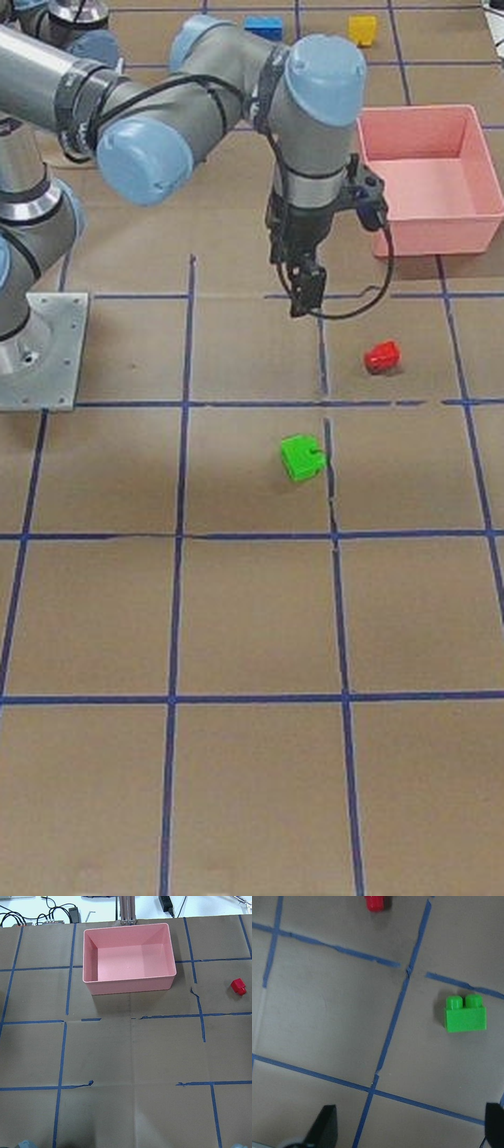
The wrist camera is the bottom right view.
### Check whether the green block at (465, 1014) measures more than 9 centimetres from side to side.
No

### Say the depth of the green block at (465, 1014). Report lengths in centimeters. Round it. Say it as you would aloud.
Forty centimetres

